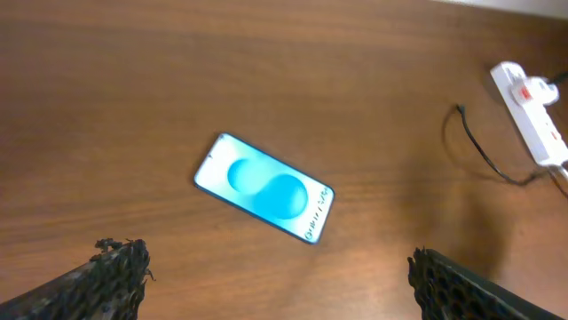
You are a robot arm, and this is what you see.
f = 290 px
[request] The phone length (meters)?
[reply] 0.158 m
[request] What's the actual width across the phone (meters)?
[reply] 0.073 m
